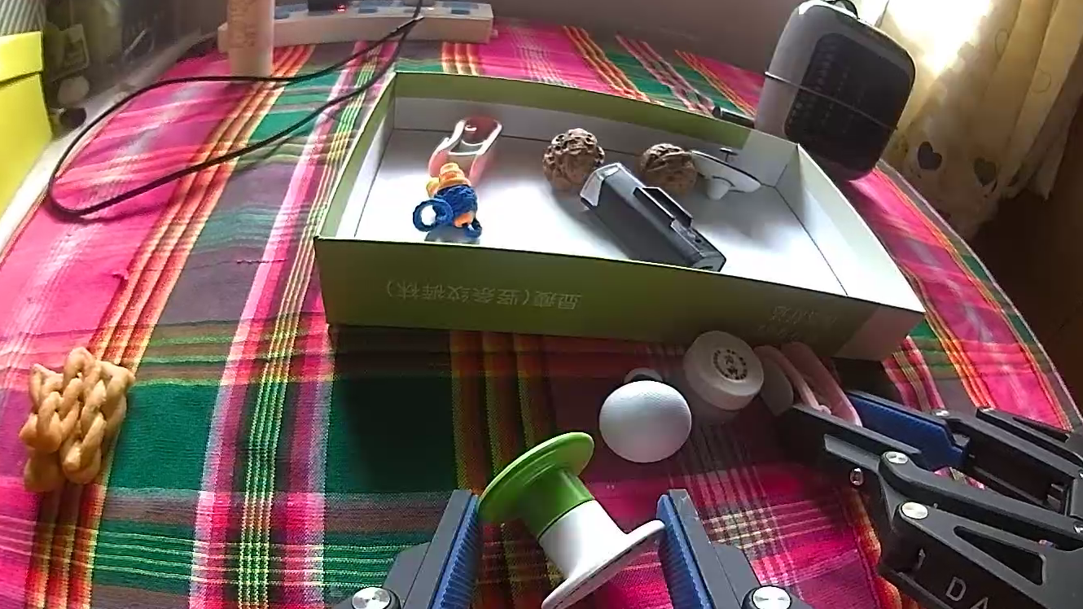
### Is the white egg-shaped knob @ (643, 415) too big across to fit between gripper fingers set to 44 mm?
No.

### Against the tube as a reference, what is the depth of the white egg-shaped knob relative to the camera? Answer farther or closer.
Closer.

### in the image, relative to the tube, is the power strip left or right?
Right.

### If someone dragged the power strip to the white egg-shaped knob, would that drag bring the object closer to the camera or farther from it?
Closer.

### So in this shot, is the white egg-shaped knob right or left of the tube?
Right.

### As seen in the frame, should the white egg-shaped knob be carried up or down to reach the power strip?
Up.

### Starting at the tube in the picture, would you move down or up to reach the white egg-shaped knob?
Down.

